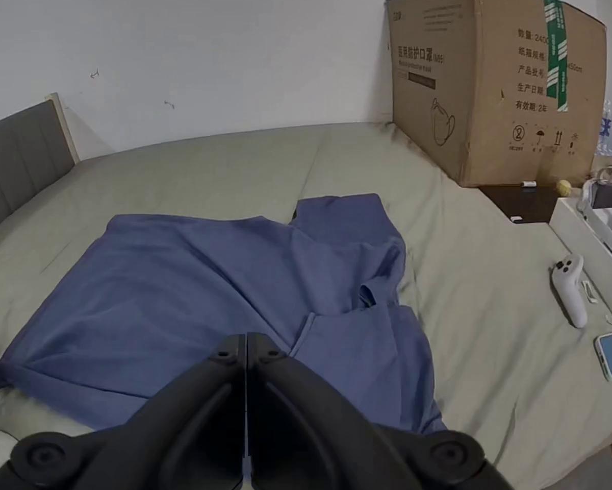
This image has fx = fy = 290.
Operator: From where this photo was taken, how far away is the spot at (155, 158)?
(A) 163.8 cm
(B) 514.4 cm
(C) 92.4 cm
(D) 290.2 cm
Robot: (C)
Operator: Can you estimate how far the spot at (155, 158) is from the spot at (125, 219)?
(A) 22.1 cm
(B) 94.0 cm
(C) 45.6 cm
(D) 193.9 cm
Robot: (C)
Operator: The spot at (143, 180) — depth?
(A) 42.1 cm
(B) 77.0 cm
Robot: (B)
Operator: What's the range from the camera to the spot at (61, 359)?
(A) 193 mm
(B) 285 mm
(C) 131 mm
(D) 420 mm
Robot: (B)
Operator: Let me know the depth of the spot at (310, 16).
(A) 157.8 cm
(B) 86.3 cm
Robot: (B)
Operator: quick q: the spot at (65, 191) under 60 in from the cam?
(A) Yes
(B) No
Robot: (A)
